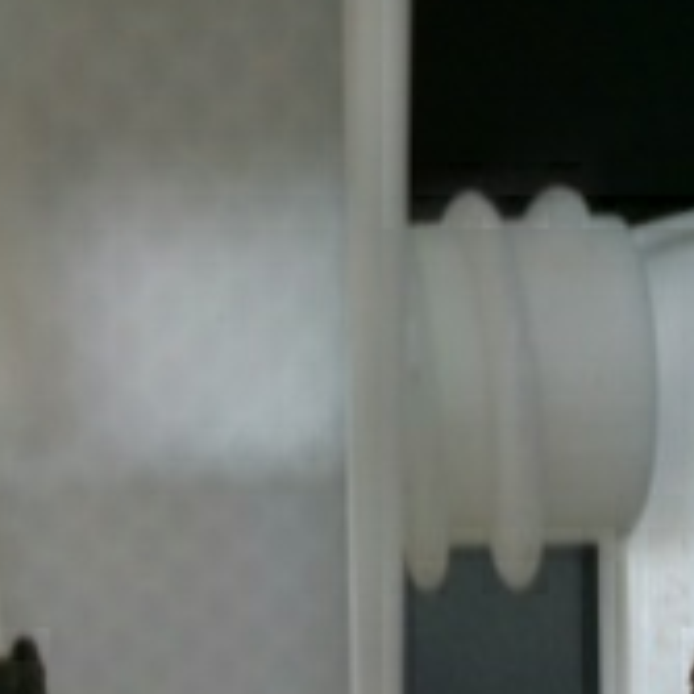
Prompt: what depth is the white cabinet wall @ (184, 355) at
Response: 102 mm

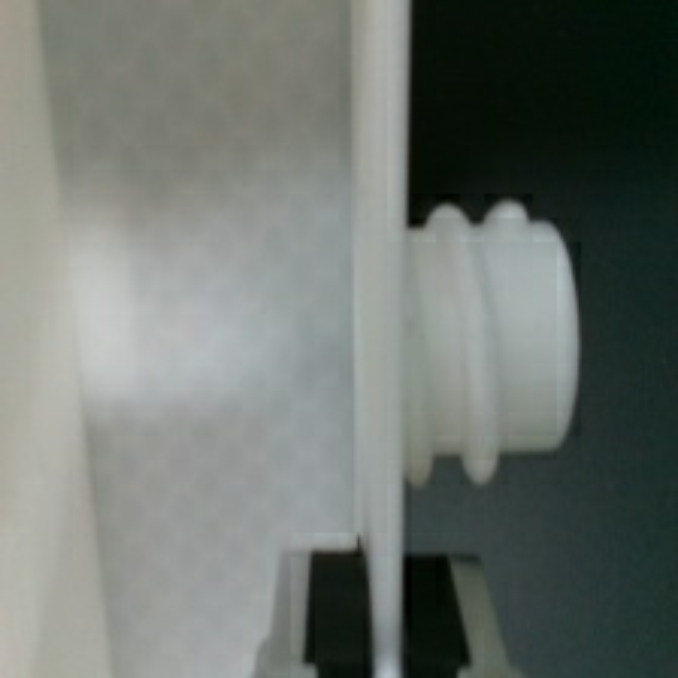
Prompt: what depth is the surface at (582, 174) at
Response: 109 mm

